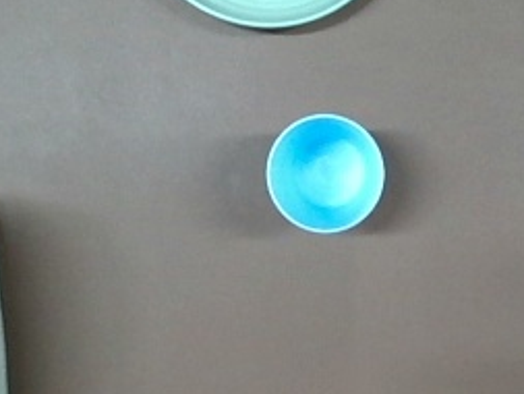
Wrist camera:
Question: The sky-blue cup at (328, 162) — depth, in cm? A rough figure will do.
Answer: 59cm.

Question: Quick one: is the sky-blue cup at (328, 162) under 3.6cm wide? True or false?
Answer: False.

